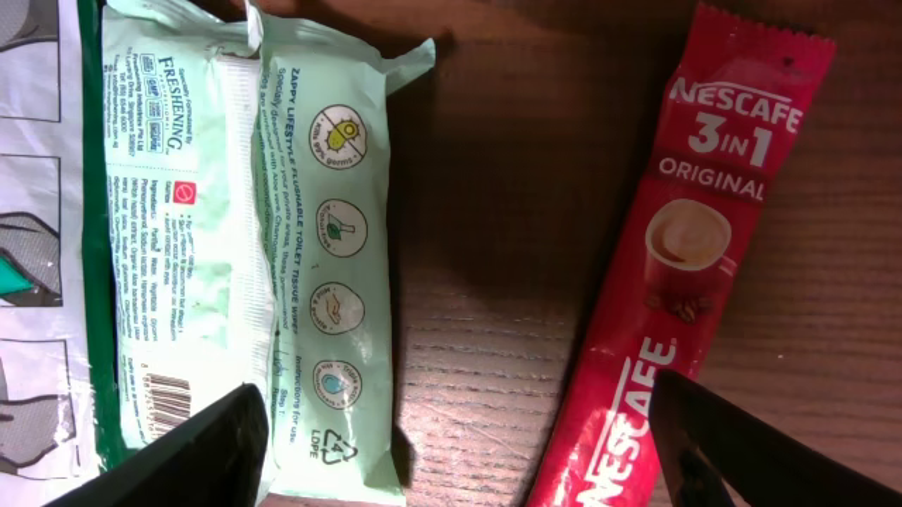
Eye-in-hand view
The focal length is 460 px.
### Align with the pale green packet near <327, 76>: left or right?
Left

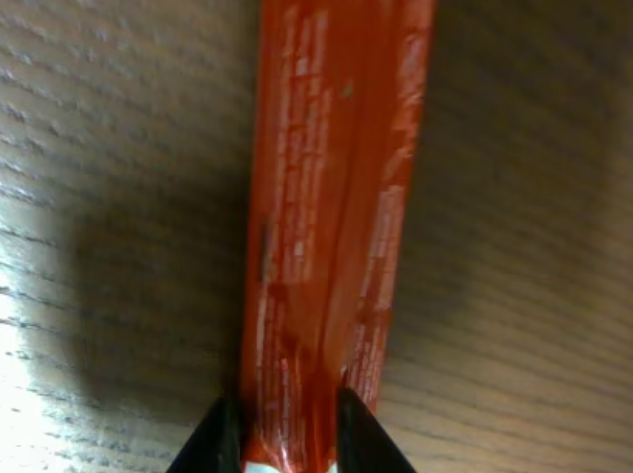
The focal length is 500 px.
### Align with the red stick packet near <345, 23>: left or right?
Right

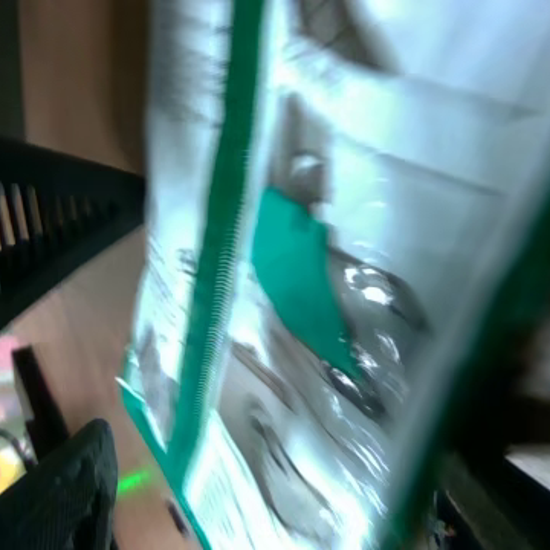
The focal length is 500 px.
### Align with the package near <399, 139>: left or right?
Right

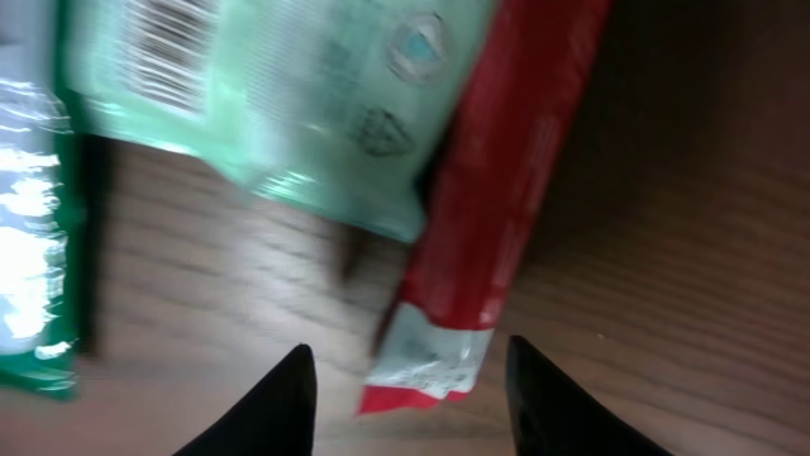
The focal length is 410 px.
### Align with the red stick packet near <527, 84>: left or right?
Right

